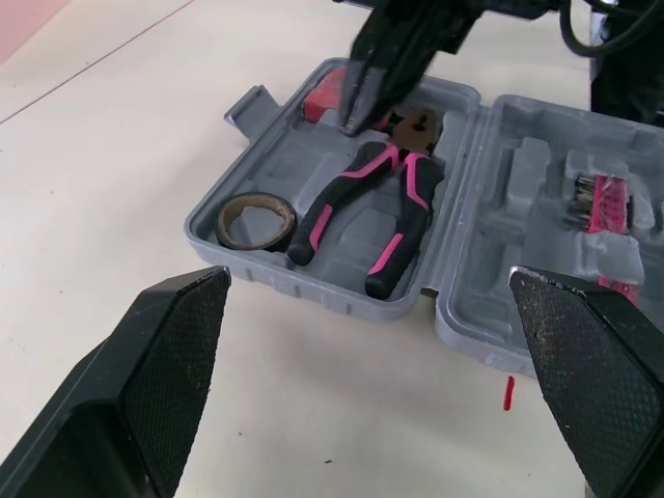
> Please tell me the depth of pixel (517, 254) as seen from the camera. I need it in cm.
It's roughly 21.5 centimetres from the lens.
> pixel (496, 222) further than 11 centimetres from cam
Yes.
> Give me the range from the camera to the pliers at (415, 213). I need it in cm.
I'd say 21.4 centimetres.
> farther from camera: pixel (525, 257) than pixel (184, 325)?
Yes.
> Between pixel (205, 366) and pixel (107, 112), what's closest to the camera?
The nearer one is pixel (205, 366).
